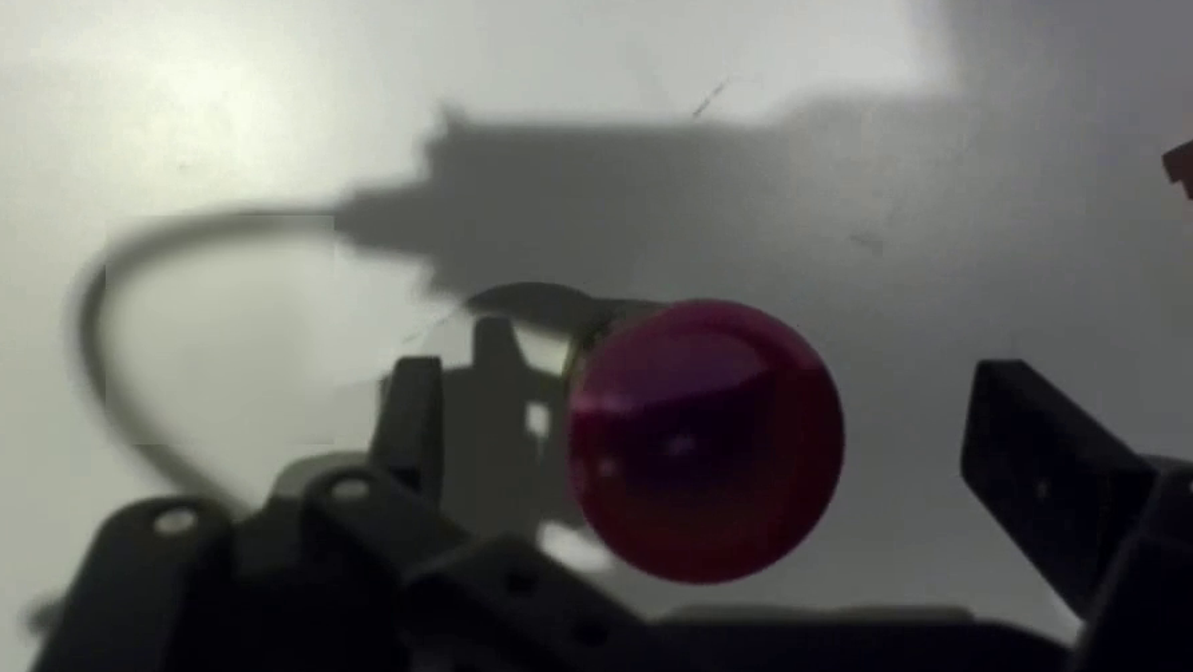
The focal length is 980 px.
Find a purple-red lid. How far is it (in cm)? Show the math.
Location: (720, 478)
Endpoints: (705, 300), (705, 582)
Size in pixels = 582 − 300 = 282 px
Real size ≈ 5.3 cm
Depth = focal length × real size ÷ size in pixels = 980 × 5.3 ÷ 282 = 18.4 cm
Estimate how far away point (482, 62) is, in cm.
22.0
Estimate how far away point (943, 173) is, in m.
0.233
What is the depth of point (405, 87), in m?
0.219
